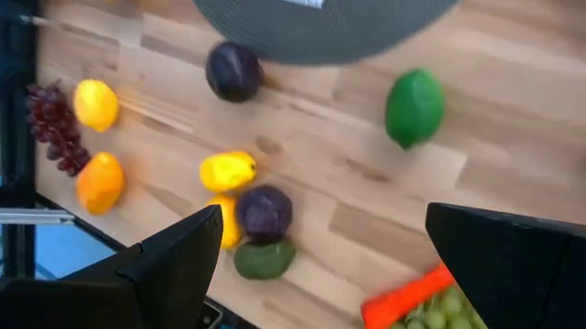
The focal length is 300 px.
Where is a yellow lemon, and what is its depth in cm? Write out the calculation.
Pixel: (94, 99)
Opposite edges: (86, 124), (106, 84)
Apparent span = sqrt((106 - 86)^2 + (124 - 84)^2) = 45 px
Real span: about 6.2 cm
Depth = focal length * real span / apparent span = 300 * 6.2 / 45 = 41.3 cm
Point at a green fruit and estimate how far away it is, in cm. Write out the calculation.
Pixel: (416, 100)
Opposite edges: (415, 69), (415, 143)
Apparent span = 143 - 69 = 74 px
Real span: about 6.1 cm
Depth = focal length * real span / apparent span = 300 * 6.1 / 74 = 24.7 cm
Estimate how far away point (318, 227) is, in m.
0.349
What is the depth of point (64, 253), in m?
0.555
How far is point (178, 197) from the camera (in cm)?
42.3
